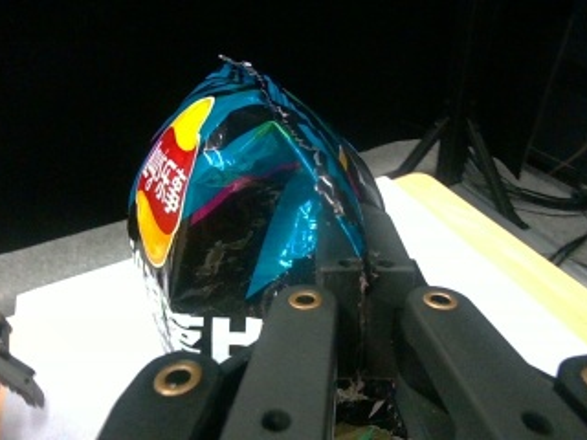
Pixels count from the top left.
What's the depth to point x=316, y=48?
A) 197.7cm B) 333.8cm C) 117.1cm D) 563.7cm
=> C
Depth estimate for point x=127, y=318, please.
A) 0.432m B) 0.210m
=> A
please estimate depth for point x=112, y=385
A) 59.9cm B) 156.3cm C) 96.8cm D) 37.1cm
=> D
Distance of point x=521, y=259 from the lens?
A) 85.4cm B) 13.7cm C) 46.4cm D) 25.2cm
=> C
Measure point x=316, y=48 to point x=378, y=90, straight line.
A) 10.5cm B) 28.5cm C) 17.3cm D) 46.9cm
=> B
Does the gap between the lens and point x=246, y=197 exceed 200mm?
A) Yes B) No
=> B
